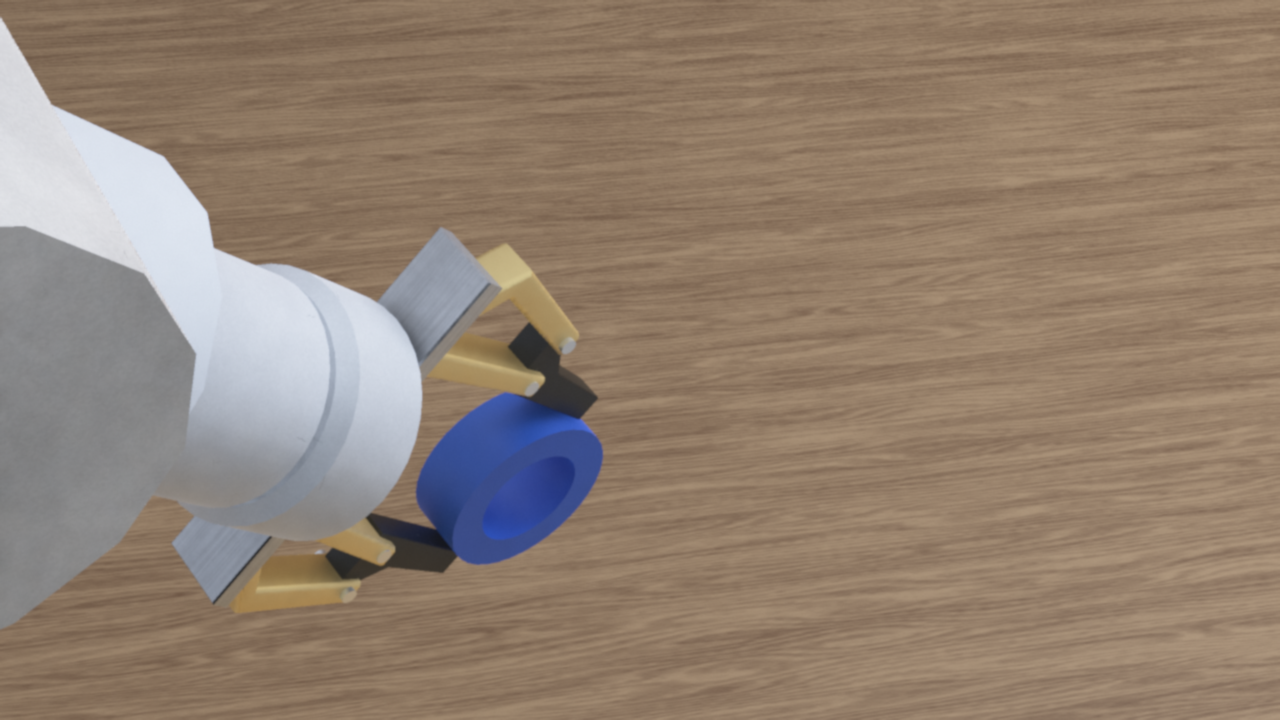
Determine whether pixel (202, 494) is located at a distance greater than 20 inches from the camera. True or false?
false
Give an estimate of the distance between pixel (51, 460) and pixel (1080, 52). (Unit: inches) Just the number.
79.5
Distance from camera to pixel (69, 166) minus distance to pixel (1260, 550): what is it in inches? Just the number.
-57.7
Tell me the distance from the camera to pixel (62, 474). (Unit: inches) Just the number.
12.1
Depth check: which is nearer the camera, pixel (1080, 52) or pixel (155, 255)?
pixel (155, 255)
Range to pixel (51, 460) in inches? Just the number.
11.9
